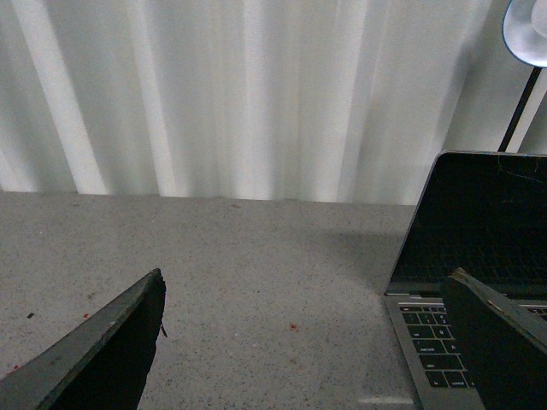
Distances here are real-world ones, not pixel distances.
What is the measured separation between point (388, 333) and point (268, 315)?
0.138 metres

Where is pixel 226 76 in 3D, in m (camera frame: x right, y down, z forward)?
(-0.073, -0.206, 0.525)

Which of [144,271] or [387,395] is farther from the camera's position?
[144,271]

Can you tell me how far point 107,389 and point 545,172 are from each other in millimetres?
364

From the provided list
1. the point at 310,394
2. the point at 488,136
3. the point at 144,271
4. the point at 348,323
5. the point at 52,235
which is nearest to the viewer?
the point at 310,394

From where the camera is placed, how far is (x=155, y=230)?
54.0 centimetres

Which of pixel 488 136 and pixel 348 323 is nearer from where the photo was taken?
pixel 348 323

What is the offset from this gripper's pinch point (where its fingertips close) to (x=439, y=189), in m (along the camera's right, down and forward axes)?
(0.148, -0.038, 0.221)

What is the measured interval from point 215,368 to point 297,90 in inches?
16.51

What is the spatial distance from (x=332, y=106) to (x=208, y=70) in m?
0.202

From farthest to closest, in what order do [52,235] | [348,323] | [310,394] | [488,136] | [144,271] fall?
1. [488,136]
2. [52,235]
3. [144,271]
4. [348,323]
5. [310,394]

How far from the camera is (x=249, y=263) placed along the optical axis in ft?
1.569

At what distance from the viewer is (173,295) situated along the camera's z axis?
42.3cm

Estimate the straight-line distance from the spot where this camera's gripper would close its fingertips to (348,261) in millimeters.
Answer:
404

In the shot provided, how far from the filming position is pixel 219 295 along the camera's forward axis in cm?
42.6

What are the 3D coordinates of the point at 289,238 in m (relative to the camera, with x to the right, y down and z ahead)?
(0.025, 0.045, 0.533)

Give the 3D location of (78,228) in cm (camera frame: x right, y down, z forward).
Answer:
(-31.0, 2.9, 53.8)

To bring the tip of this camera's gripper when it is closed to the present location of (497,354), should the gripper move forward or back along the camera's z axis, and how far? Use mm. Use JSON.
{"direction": "back", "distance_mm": 23}

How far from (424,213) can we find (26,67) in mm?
612

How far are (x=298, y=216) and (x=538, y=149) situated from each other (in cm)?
43.1

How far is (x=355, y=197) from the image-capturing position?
2.118 feet

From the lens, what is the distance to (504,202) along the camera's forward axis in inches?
12.84

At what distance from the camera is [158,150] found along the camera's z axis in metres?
0.580

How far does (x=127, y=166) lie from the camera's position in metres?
0.626

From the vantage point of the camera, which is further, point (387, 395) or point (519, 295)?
point (519, 295)

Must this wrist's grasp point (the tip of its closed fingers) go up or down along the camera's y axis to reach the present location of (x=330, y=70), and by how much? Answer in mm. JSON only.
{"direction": "up", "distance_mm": 229}

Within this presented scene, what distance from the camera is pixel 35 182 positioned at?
0.637 metres
